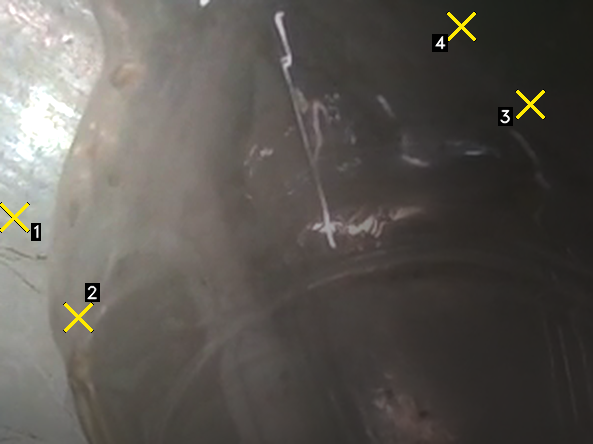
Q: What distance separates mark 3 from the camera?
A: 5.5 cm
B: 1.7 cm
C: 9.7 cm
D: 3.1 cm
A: C
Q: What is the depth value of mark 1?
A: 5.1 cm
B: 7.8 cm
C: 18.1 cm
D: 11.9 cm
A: D
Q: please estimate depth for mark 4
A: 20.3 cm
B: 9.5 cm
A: B
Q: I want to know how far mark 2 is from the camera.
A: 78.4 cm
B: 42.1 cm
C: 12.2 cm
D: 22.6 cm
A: C
